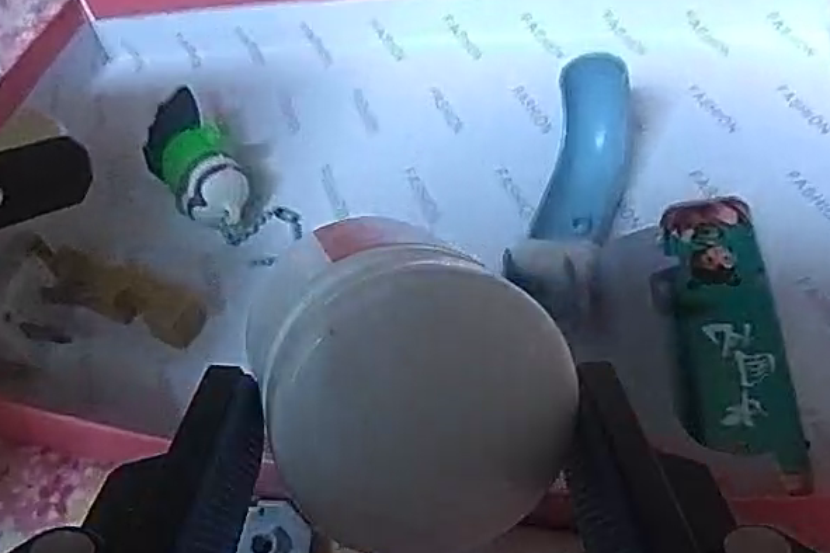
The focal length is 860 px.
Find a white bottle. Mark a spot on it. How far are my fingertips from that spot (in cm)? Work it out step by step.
Where the fingertips would meet: pixel (423, 403), depth ≈ 12.9 cm
White bottle: pixel (423, 416), depth ≈ 10.5 cm
Forward = object depth - fingertip depth = 10.5 - 12.9 = -2.4 cm
Right of the fingertips ≈ 0.0 cm
Down from the fingertips ≈ -0.5 cm
Total distance = sqrt(forward^2 + right^2 + down^2) = sqrt((-2.4)^2 + 0.0^2 + (-0.5)^2) = 2.5 cm
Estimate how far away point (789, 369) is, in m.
0.176
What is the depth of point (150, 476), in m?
0.091
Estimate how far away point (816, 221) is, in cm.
20.2
